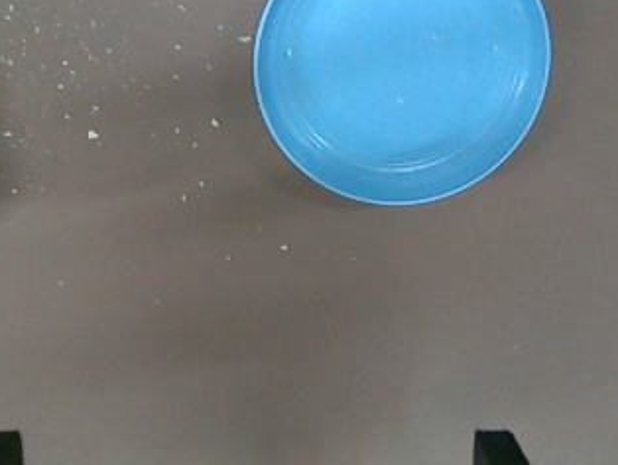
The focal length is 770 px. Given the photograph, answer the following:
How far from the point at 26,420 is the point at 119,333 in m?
0.120

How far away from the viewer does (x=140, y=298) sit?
601 mm

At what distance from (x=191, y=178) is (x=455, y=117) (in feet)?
0.641

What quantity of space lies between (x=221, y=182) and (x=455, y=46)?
19.4 centimetres

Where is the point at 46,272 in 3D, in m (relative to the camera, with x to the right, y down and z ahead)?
(-0.203, 0.030, 0.591)

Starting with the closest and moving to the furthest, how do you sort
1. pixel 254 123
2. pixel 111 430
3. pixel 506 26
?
pixel 506 26 → pixel 254 123 → pixel 111 430

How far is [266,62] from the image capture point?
0.506 m

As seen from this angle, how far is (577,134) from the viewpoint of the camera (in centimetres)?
54.8

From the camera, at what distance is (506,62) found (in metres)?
0.516

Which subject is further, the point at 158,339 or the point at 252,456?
the point at 252,456

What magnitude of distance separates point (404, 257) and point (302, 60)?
17.3 cm

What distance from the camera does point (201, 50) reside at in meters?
0.518

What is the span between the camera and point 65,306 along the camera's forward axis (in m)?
0.603

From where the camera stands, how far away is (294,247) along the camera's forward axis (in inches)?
22.98

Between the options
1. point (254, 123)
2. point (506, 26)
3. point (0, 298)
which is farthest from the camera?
point (0, 298)

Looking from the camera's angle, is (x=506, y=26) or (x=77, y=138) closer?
(x=506, y=26)

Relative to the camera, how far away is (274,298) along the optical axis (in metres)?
0.603

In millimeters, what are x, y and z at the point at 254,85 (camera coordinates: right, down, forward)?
(-36, -99, 504)

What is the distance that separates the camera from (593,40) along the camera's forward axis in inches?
20.43

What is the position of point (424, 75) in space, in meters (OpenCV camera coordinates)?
(0.080, -0.109, 0.523)

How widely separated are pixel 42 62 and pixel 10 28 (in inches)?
1.20

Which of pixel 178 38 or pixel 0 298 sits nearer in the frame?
pixel 178 38

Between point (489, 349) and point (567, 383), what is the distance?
75 mm
